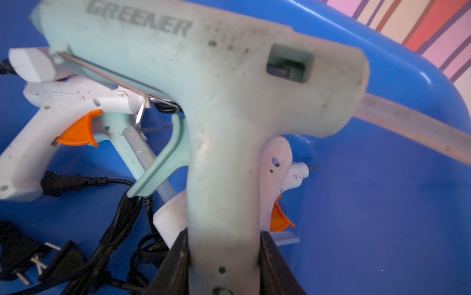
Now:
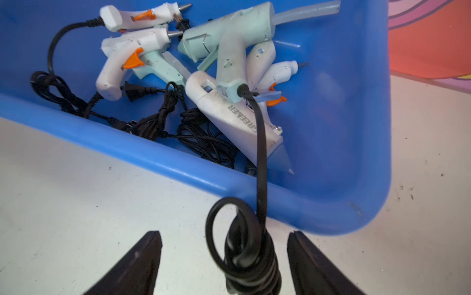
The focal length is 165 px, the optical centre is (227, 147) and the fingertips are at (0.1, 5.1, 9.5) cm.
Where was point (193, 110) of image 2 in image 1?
[160, 241]
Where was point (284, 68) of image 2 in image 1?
[294, 177]
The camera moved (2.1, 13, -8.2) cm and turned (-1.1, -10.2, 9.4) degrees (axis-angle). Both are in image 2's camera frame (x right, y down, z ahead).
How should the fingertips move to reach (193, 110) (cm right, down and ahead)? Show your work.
Match in image 1: (160, 241)
Lens distortion: small
Without the rotation = (160, 241) rotated by (1.1, 10.2, -9.4) degrees = (207, 240)
Shift in y = 240 - 110 = 130 px
Pixels from centre = 240 - 147 = 93 px
Depth = (focal length × move down - pixels from centre × move ahead) / shift = (165 × 13 - 93 × (-8.2)) / 130 = (2145 - (-762.6)) / 130 = 2907.6 / 130 = 22.4 cm
Right of the camera ≈ -4.6 cm
Down from the camera ≈ -4.6 cm
From the fingertips = (right, down, depth) - fingertips = (-4.6, -4.6, 22.4) - (0.1, 5.1, 9.5) = (-4.7, -9.7, 12.9) cm
Would closing now pinch that exact spot? no
